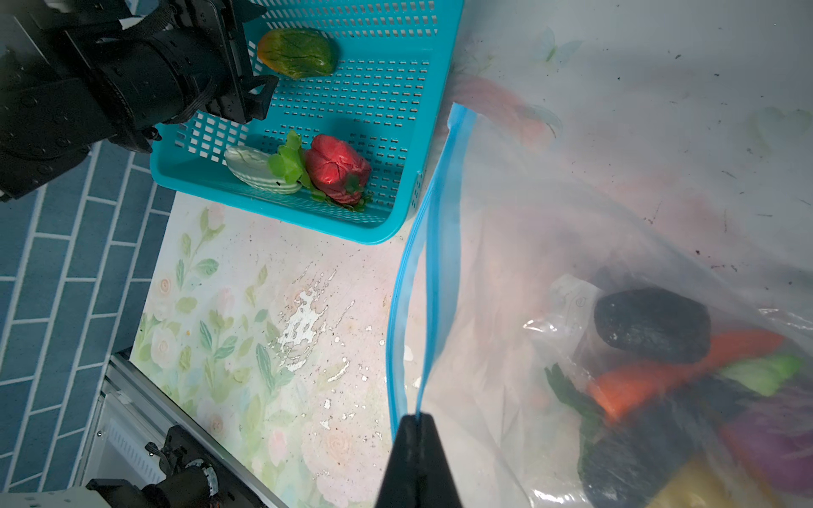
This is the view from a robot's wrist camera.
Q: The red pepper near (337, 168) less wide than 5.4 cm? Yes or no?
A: no
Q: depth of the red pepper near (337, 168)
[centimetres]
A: 30.7
